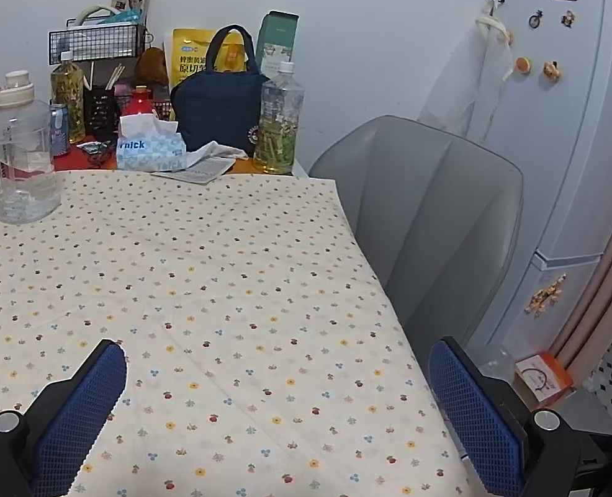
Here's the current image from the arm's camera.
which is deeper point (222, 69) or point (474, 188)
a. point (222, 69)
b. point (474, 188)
a. point (222, 69)
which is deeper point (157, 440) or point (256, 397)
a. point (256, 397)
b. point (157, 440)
a. point (256, 397)
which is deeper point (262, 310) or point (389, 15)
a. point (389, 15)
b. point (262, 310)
a. point (389, 15)
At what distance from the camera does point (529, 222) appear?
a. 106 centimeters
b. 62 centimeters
a. 106 centimeters
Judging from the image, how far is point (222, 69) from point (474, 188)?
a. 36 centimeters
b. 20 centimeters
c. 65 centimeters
c. 65 centimeters
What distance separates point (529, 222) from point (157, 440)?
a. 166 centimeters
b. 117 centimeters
b. 117 centimeters
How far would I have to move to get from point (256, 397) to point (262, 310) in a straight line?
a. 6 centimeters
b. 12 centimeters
b. 12 centimeters
